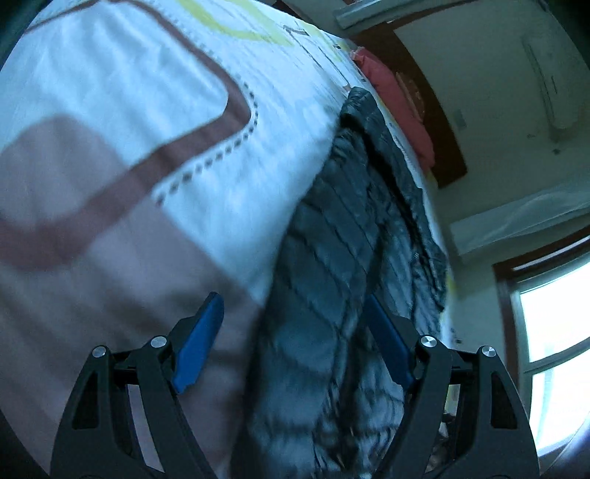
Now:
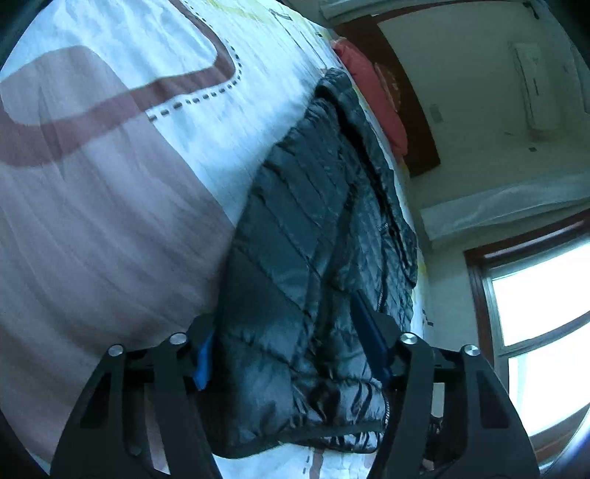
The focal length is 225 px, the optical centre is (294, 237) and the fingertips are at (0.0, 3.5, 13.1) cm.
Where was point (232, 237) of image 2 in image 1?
[259, 322]
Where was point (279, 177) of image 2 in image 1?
[305, 244]
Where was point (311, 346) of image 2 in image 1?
[335, 410]
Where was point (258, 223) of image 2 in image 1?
[284, 312]
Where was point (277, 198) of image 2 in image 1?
[304, 271]
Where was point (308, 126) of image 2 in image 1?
[334, 170]
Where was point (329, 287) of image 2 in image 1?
[356, 346]
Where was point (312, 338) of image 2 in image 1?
[337, 402]
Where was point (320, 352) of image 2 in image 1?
[343, 414]
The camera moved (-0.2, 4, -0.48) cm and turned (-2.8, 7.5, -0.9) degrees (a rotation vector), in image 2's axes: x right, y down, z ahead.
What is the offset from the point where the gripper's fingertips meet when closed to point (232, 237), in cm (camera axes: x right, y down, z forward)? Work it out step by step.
Match in image 1: (259, 322)
Lens distortion: small
Without the rotation = (259, 322) rotated by (2.8, -7.5, 0.9) degrees = (228, 311)
Shift in y = 311 - 237 = 74 px
Pixels from centre = 311 - 237 = 74 px
Depth = (focal length * move down - pixels from centre * move ahead) / shift = (225 * 4 - 74 * (-0.48)) / 74 = (900 - (-35.52)) / 74 = 935.52 / 74 = 12.6 cm
Right of the camera = (x - centre x) * depth / focal length = (232 - 294) * 12.6 / 225 = -3.5 cm
Down from the camera = (y - centre y) * depth / focal length = (237 - 237) * 12.6 / 225 = 0.0 cm
Offset = (right, down, depth) - fingertips = (-3.5, 0.0, 12.6) - (0.0, 3.5, 13.1) = (-3.5, -3.5, -0.5) cm
Between the fingers? no
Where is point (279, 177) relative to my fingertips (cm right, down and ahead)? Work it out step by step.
Match in image 1: (305, 244)
Lens distortion: small
Without the rotation = (305, 244) rotated by (2.8, -7.5, 0.9) degrees = (275, 233)
Shift in y = 233 - 177 = 56 px
Pixels from centre = 233 - 237 = -4 px
Depth = (focal length * move down - pixels from centre * move ahead) / shift = (225 * 4 - (-4) * (-0.48)) / 56 = (900 - 1.92) / 56 = 898.08 / 56 = 16.0 cm
Right of the camera = (x - centre x) * depth / focal length = (279 - 294) * 16.0 / 225 = -1.1 cm
Down from the camera = (y - centre y) * depth / focal length = (177 - 237) * 16.0 / 225 = -4.3 cm
Offset = (right, down, depth) - fingertips = (-1.1, -4.3, 16.0) - (0.0, 3.5, 13.1) = (-1.1, -7.8, 2.9) cm
Between the fingers? no
